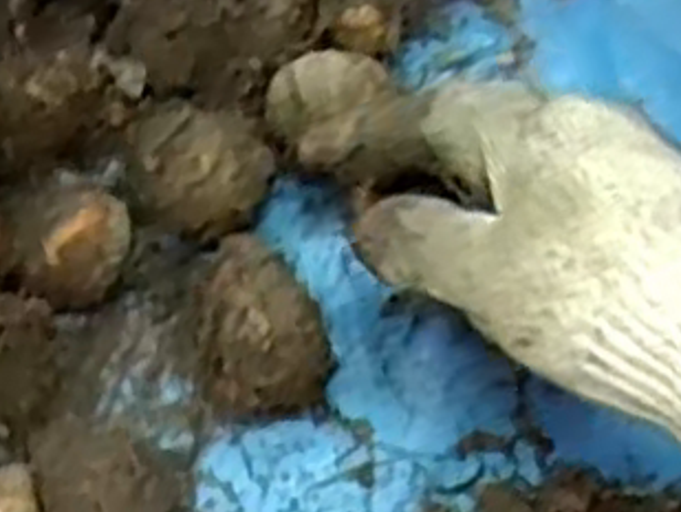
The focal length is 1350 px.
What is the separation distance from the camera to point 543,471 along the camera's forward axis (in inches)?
18.91

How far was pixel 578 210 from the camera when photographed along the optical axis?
1.195ft

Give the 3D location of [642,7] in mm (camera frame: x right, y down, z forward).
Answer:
(119, -98, 548)

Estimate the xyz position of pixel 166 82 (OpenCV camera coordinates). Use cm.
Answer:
(-6.5, -6.4, 50.2)

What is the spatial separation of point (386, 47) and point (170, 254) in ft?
0.363

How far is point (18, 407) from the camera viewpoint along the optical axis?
451 mm

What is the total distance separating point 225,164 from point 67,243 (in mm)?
61

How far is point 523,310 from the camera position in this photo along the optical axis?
0.368 meters

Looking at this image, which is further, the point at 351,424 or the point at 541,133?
the point at 351,424

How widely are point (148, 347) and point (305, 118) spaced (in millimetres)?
101

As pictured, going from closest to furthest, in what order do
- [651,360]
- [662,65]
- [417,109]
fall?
[651,360]
[417,109]
[662,65]

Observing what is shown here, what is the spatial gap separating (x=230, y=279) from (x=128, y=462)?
7.2 cm

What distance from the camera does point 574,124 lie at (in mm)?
376

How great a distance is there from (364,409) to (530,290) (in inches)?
5.34

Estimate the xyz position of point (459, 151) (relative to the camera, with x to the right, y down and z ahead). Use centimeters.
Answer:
(3.4, -3.0, 39.5)

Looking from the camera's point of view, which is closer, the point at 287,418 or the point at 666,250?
the point at 666,250

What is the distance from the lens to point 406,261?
40.5 cm

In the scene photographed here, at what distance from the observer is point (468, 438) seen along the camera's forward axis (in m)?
0.483

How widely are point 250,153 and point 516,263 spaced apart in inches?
5.40

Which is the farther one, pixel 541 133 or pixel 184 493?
pixel 184 493

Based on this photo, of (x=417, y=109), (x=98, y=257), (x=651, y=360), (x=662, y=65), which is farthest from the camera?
(x=662, y=65)

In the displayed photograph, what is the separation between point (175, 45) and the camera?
0.491 meters

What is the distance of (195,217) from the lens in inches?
18.60
